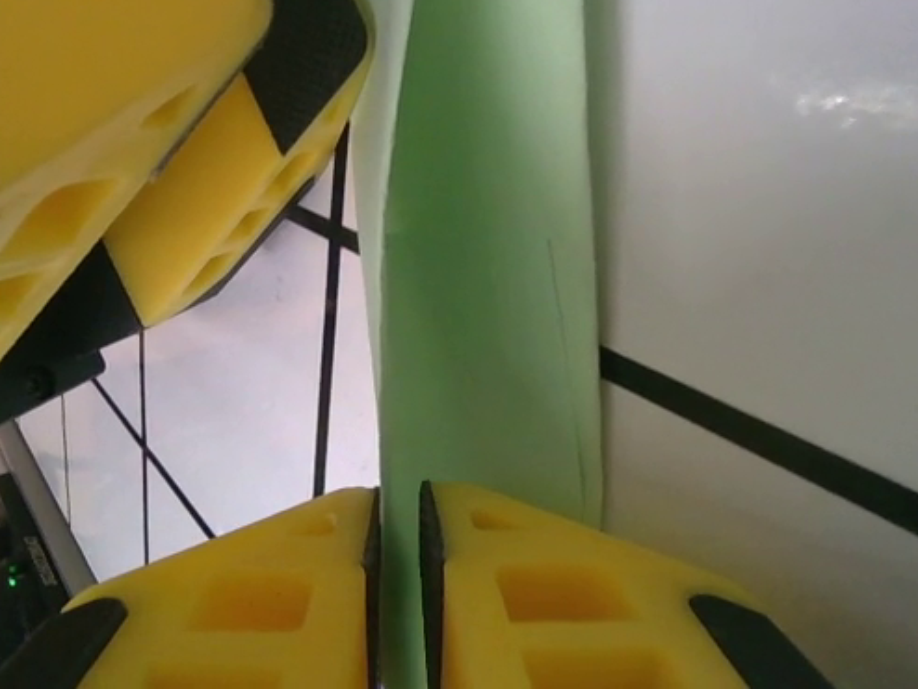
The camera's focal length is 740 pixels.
* **offset from gripper axis to the green sheet at 482,251:** Right: 1.1 cm and up: 2.7 cm
* **the green sheet at 482,251 forward distance from tips along the approach axis:** 2.3 cm
